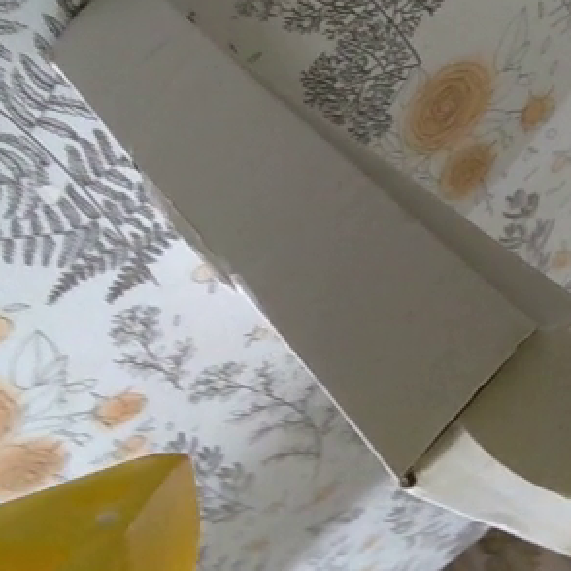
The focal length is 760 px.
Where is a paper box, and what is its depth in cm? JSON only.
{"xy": [472, 373], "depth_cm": 10.1}
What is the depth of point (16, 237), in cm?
20.2
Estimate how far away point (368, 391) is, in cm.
10.6
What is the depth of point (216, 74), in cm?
14.5
